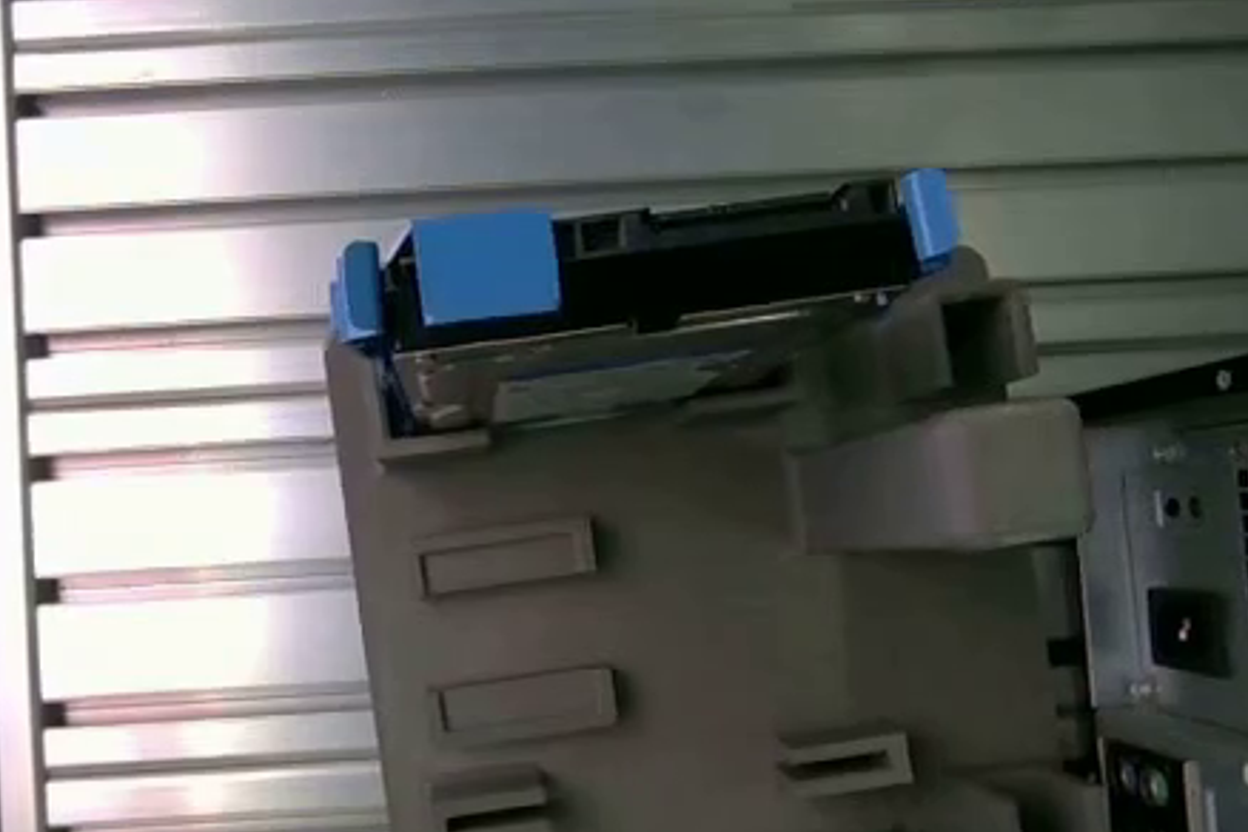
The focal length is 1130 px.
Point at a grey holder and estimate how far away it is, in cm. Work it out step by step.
Position in the image: (708, 656)
Opposite edges: (368, 665), (1031, 571)
Span in the image = sqrt((1031 - 368)^2 + (665 - 571)^2) = 670 px
True span: about 21.6 cm
Depth = focal length * true span / span in the image = 1130 * 21.6 / 670 = 36.4 cm
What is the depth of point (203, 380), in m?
0.366
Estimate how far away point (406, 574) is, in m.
0.355
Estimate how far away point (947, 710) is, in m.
0.361
